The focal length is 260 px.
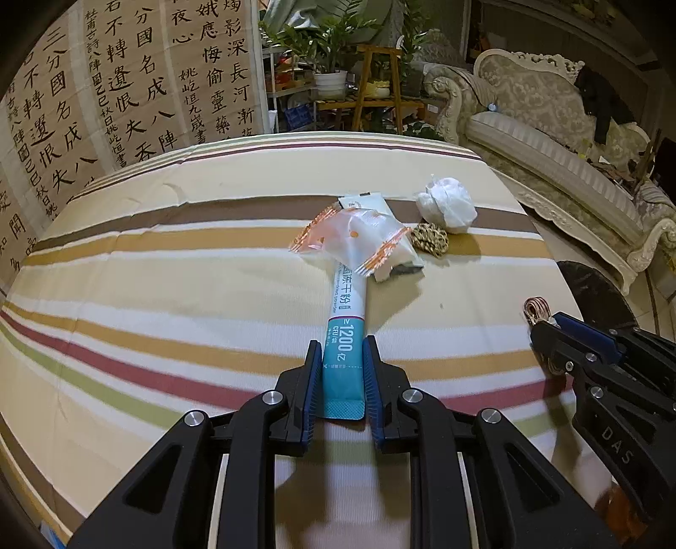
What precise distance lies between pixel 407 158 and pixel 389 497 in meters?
0.303

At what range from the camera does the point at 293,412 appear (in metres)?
0.074

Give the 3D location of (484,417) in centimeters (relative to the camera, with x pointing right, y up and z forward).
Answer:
(4.4, -4.0, 6.3)

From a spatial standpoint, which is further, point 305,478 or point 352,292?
point 352,292

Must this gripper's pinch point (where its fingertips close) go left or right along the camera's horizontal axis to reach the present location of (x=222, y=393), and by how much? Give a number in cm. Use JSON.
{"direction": "left", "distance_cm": 5.9}

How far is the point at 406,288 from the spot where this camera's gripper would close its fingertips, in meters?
0.056

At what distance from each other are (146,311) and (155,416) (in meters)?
0.074

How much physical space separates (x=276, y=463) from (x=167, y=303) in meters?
0.121

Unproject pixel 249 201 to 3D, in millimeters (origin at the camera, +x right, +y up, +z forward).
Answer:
(-80, 73, 210)

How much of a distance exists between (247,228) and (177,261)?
6.1 cm

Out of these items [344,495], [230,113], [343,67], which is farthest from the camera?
[343,67]

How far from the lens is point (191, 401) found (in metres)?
0.108

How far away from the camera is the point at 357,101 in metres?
0.927

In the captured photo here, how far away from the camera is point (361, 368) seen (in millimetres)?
113

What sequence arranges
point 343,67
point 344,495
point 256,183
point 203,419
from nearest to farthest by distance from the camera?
point 203,419 < point 344,495 < point 256,183 < point 343,67

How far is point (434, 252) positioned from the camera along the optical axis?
0.167 meters

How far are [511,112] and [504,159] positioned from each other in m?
0.623

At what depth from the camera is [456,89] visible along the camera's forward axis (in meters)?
1.039

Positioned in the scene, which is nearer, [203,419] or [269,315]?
[203,419]

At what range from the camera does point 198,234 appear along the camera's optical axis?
184 millimetres

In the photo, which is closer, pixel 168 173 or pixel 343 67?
pixel 168 173

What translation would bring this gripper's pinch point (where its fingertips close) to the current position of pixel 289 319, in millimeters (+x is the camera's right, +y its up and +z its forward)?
(-28, 16, 10)

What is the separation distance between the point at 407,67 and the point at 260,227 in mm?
1218

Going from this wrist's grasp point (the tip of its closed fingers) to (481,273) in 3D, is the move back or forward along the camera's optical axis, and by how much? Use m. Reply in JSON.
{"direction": "forward", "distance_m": 0.029}

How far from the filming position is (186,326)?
135 millimetres

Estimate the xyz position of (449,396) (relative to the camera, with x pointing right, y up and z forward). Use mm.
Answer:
(53, -55, 112)

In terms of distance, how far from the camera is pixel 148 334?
0.129 m
